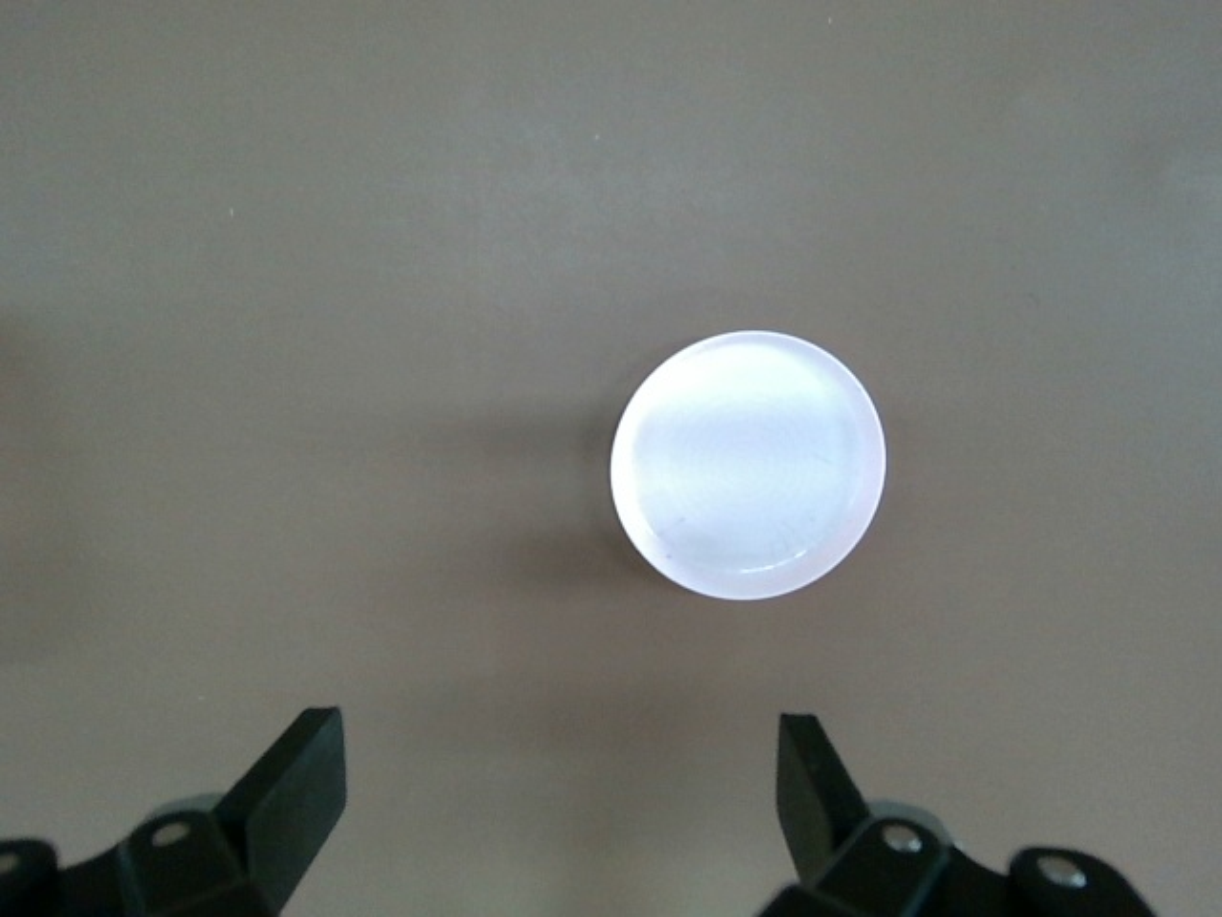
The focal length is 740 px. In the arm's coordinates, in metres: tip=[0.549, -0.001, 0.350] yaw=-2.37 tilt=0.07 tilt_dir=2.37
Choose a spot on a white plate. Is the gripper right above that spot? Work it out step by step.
White plate: pixel (751, 465)
Spot straight below the gripper: (594, 454)
Offset right in the picture ≈ 0.108 m
Offset up in the picture ≈ -0.008 m
Picture right, in the arm's axes = (cos(yaw), sin(yaw)) = (cos(-2.37), sin(-2.37)) = (-0.717, -0.697)
Picture up, in the arm's axes = (-sin(yaw), cos(yaw)) = (0.697, -0.717)
Move = offset right * picture right + offset up * picture up = 0.108 * (-0.717, -0.697) + (-0.008) * (0.697, -0.717) = (-0.083, -0.070) m
New position = tip + move = (0.549, -0.001) + (-0.083, -0.070) = (0.466, -0.071) m
Distance to move = sqrt((-0.083)^2 + (-0.070)^2) = 0.109 m
Lined up (within 0.02 m)? 0.109 >= 0.02, so no
